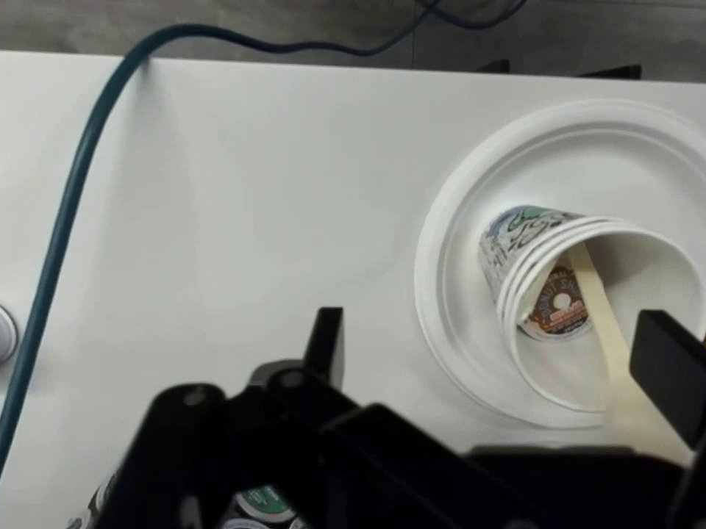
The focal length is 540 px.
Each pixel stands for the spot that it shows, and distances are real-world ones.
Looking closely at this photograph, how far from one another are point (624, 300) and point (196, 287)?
0.865ft

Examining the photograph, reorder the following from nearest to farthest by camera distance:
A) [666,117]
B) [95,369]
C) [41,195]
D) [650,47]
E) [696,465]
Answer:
[696,465] → [666,117] → [41,195] → [95,369] → [650,47]

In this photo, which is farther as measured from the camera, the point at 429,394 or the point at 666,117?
the point at 429,394

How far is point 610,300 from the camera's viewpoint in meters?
0.287

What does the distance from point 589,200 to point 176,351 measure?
0.296 m

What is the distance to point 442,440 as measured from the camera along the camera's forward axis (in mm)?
394

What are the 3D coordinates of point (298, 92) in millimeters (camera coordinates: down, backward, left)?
(-106, -335, 33)

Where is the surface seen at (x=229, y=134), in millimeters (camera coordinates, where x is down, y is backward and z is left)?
(-81, -342, 76)

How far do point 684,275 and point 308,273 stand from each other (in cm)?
22.1

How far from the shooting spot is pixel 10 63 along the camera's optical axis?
0.336 metres

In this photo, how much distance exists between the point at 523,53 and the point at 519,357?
1.005m

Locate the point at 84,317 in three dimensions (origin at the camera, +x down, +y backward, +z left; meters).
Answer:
(0.036, -0.374, 0.179)

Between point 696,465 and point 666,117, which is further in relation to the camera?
point 666,117

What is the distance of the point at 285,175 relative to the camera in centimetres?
34.7

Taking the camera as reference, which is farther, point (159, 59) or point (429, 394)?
point (429, 394)

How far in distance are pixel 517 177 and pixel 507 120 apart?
0.119ft

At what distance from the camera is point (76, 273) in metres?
0.366

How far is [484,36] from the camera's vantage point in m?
1.091

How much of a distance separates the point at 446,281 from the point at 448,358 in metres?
0.053

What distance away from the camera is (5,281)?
0.369 meters

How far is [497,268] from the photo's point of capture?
0.278 metres

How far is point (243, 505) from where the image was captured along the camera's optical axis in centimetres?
32.3

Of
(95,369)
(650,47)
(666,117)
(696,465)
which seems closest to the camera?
(696,465)
